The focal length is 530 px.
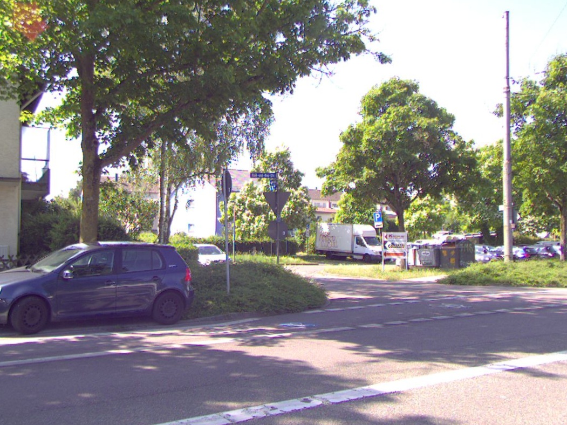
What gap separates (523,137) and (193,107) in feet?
55.3

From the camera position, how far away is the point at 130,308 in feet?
30.7

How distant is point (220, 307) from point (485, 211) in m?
57.6

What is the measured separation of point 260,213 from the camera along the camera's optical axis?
1699 inches

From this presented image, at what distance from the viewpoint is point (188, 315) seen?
1034 cm

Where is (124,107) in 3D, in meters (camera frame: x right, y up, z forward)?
(-3.93, 2.52, 12.79)

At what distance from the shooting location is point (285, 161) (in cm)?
4610

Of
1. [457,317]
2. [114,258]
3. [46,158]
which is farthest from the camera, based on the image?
[46,158]

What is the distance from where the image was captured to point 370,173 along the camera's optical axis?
2754 cm

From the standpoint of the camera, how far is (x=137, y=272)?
372 inches

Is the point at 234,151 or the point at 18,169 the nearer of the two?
the point at 18,169

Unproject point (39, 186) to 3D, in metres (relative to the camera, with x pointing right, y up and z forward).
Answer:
(-8.87, 0.92, 18.21)

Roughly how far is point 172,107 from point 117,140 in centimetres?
176

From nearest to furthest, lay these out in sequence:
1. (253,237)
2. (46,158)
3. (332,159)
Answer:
(46,158) < (332,159) < (253,237)

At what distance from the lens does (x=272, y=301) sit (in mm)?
11939

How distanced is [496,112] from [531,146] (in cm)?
348

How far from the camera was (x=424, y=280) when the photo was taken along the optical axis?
68.7 ft

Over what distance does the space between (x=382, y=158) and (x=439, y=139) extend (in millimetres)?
3285

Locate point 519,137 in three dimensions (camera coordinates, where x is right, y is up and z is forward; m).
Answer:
(9.35, 2.89, 23.43)

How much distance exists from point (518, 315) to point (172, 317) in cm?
659

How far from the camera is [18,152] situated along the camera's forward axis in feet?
57.2

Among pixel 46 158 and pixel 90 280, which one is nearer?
pixel 90 280

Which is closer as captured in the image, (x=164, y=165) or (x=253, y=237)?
(x=164, y=165)
